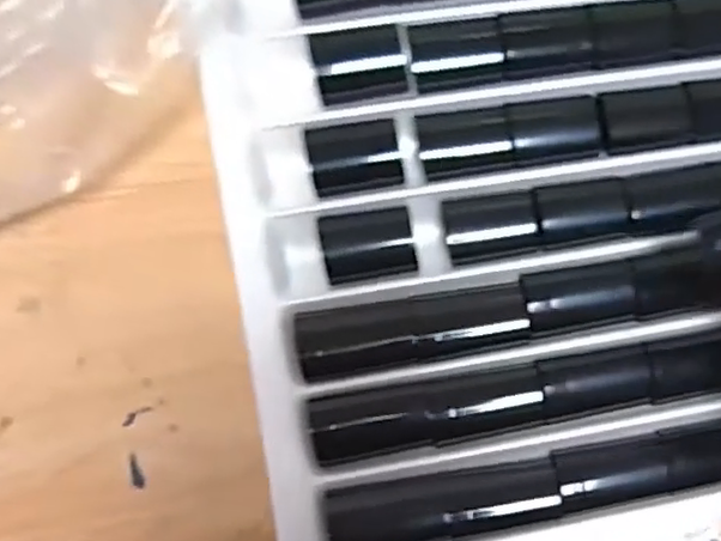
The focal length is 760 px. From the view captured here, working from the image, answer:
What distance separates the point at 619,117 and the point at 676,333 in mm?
117

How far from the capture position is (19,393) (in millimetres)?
419

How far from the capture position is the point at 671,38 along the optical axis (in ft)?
1.327

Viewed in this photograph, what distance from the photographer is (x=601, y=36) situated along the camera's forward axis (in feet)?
1.342

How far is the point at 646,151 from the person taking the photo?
0.392 m

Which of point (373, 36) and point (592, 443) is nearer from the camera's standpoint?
point (592, 443)

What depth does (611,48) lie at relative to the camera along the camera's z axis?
40.7 centimetres

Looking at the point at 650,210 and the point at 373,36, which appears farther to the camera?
the point at 373,36

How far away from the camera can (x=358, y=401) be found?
1.217ft

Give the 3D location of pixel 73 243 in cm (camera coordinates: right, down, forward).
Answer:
(-13.7, -0.8, 43.6)

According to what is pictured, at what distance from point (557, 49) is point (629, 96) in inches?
1.77

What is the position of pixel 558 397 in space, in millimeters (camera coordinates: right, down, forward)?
(99, 63, 366)

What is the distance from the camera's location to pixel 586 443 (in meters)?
0.366

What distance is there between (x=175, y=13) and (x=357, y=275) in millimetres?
134

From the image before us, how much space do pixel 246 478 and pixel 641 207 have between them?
247mm

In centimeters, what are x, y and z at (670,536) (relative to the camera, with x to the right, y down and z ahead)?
(16.3, 14.0, 36.3)

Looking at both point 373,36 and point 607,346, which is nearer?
point 607,346

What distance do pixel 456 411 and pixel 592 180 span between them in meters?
0.141

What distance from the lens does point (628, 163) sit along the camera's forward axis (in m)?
0.392

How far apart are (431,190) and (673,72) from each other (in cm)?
14.4

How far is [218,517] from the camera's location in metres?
0.392
